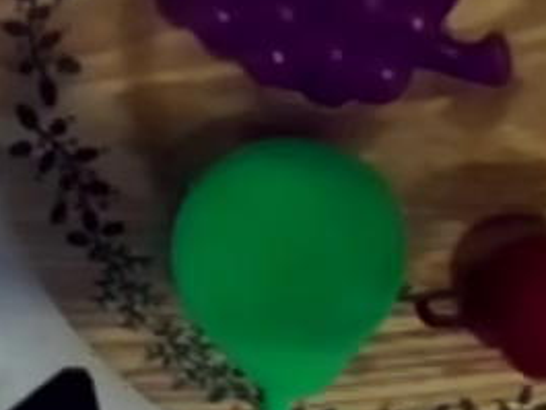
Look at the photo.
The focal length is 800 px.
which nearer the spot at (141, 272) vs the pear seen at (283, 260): pear seen at (283, 260)
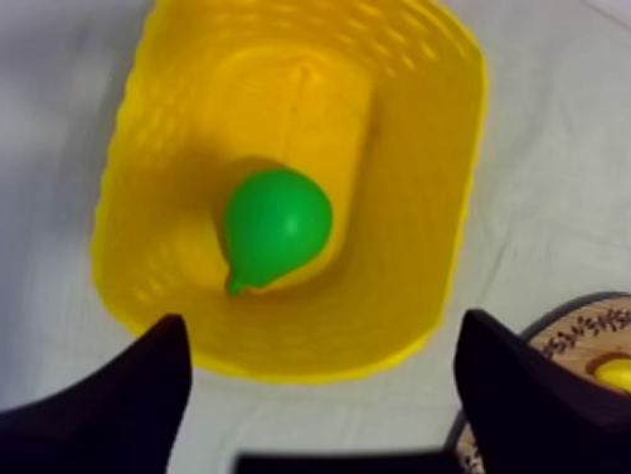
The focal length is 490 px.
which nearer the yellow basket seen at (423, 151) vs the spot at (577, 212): yellow basket seen at (423, 151)
